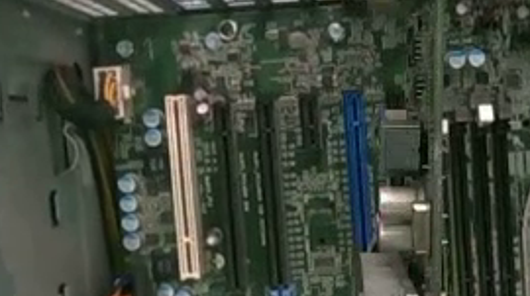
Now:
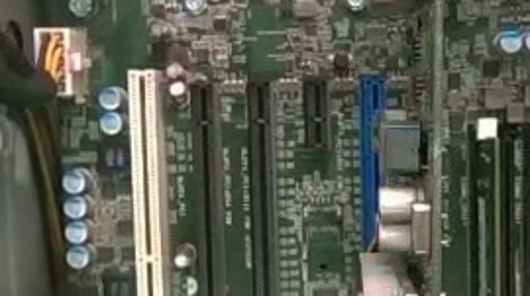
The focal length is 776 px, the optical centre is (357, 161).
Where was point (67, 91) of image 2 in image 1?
[120, 114]
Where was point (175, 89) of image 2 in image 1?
[201, 108]
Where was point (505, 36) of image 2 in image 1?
[452, 55]
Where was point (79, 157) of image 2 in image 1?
[128, 165]
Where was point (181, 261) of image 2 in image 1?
[211, 241]
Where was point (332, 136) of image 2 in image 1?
[323, 139]
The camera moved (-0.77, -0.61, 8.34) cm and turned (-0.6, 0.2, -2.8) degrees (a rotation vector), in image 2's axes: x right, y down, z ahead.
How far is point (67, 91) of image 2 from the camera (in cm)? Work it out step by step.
Match in image 1: (120, 114)
Lens distortion: small
Corrected for the turn = (120, 114) rotated by (0.6, -0.2, 2.8) degrees = (120, 94)
Shift in x = 120 - 67 = 53 px
Pixels from centre = 120 - 357 = -237 px
Depth = (focal length · move right - pixels from centre · move ahead) / shift = (776 · (-0.77) - (-237) · 8.34) / 53 = (-597.52 - (-1976.58)) / 53 = 1379.06 / 53 = 26.0 cm
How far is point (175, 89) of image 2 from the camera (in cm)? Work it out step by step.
Match in image 1: (201, 108)
Lens distortion: small
Corrected for the turn = (201, 108) rotated by (0.6, -0.2, 2.8) degrees = (201, 92)
Shift in x = 201 - 175 = 26 px
Pixels from centre = 201 - 357 = -156 px
Depth = (focal length · move right - pixels from centre · move ahead) / shift = (776 · (-0.77) - (-156) · 8.34) / 26 = (-597.52 - (-1301.04)) / 26 = 703.52 / 26 = 27.1 cm
